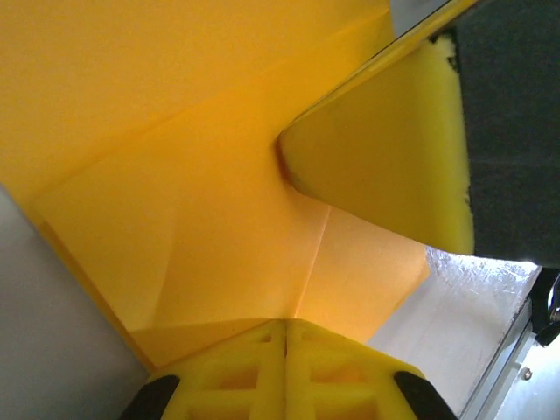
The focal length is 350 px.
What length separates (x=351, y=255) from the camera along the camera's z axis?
0.11 meters

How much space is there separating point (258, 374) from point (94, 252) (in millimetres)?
38

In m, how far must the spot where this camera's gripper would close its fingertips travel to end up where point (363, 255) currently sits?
0.04

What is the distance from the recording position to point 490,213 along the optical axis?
5.3 centimetres

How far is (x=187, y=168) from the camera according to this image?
6.8cm

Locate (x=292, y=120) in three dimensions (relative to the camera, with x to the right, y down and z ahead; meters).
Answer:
(0.003, -0.021, 0.082)

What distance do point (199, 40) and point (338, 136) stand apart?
0.03 m

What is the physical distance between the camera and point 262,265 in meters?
0.08

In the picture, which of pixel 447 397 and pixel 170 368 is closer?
pixel 170 368

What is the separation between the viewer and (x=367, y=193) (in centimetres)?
6.3

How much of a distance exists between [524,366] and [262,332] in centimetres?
28.7

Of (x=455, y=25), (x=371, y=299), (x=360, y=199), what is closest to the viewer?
(x=455, y=25)

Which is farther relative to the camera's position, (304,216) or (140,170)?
(304,216)

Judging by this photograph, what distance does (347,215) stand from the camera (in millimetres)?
101

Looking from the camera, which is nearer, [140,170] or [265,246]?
[140,170]

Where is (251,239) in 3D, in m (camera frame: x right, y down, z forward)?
(-0.007, 0.007, 0.081)

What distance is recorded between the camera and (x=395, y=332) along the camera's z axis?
0.438 ft

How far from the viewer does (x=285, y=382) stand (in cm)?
6.1

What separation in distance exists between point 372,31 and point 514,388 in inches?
11.69

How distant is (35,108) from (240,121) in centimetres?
3.6

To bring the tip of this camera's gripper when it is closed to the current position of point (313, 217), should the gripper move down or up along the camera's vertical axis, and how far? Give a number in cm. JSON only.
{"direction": "up", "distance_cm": 3.3}

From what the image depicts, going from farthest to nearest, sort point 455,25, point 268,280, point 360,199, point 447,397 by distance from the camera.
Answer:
point 447,397
point 268,280
point 360,199
point 455,25

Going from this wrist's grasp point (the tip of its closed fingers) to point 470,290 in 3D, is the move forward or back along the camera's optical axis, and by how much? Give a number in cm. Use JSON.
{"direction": "forward", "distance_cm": 8.0}

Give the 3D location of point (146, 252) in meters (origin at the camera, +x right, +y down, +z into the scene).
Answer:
(-0.026, 0.008, 0.066)

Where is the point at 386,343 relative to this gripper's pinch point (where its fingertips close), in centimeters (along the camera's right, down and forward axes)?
(3.9, 1.7, 3.8)

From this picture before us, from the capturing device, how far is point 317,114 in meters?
0.07
